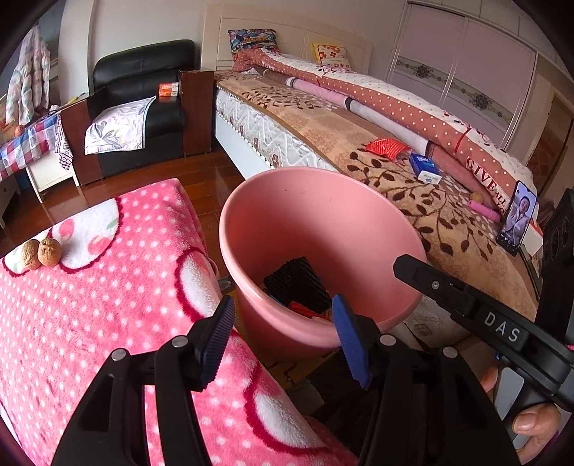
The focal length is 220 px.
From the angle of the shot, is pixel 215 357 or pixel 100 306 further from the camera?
pixel 100 306

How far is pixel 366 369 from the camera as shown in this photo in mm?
65

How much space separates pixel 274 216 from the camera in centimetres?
30.1

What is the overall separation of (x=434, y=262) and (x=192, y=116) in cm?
129.2

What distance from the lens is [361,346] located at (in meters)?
0.07

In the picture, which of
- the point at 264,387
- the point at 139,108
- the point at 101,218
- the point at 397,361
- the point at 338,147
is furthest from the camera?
the point at 139,108

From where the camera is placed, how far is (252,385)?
13.0 cm

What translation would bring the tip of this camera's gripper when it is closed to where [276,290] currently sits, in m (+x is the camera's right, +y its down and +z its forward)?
(-0.013, 0.039, 0.213)

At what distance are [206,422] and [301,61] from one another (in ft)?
4.07

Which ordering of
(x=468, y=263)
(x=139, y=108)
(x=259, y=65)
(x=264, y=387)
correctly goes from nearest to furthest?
1. (x=264, y=387)
2. (x=468, y=263)
3. (x=139, y=108)
4. (x=259, y=65)

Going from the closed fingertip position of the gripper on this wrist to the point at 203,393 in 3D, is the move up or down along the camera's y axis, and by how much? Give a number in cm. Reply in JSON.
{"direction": "down", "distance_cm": 7.4}

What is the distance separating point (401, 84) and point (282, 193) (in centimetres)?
298.4

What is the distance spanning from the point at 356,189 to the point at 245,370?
0.852ft

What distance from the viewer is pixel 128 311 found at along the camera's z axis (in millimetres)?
152

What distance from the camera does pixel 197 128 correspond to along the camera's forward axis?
1093 millimetres

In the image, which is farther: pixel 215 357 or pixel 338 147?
pixel 338 147

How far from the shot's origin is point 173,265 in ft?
0.60

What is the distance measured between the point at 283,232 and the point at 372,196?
0.461ft

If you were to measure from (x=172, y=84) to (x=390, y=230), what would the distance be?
1559mm

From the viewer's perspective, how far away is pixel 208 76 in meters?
0.88

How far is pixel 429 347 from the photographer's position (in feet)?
1.17

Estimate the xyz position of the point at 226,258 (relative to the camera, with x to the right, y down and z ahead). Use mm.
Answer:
(-46, 12, 169)

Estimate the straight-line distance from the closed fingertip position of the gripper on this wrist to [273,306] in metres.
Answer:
0.02

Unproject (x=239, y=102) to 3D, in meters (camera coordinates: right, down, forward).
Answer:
(-0.193, -0.598, 0.786)

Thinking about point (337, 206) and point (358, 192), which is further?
point (337, 206)

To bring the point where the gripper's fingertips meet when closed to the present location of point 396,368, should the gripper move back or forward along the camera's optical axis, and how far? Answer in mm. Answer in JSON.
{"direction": "back", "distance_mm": 73}

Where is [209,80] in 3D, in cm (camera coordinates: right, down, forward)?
(-41.0, -87.5, 90.1)
